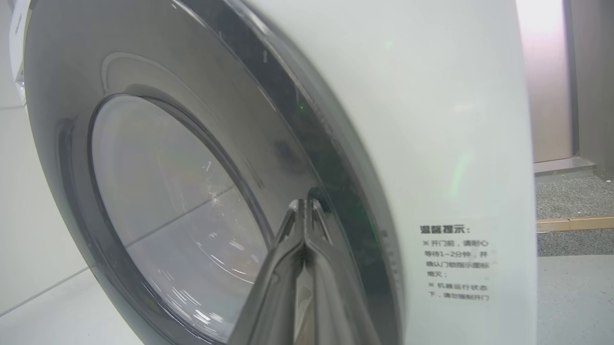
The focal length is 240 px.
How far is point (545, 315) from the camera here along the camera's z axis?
505 millimetres

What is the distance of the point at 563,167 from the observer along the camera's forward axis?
797mm

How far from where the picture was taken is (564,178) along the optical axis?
2.550ft

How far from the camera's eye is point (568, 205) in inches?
25.95

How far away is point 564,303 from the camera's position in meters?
0.52

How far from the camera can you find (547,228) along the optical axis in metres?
0.64

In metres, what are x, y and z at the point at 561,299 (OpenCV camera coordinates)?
(0.620, 0.308, 0.528)

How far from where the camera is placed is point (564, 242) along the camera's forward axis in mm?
631

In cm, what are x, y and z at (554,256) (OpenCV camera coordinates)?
(73.1, 24.6, 65.2)

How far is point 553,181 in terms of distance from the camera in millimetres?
774

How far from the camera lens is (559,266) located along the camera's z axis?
0.61m

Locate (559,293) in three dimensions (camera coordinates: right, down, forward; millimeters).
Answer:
(631, 300, 545)
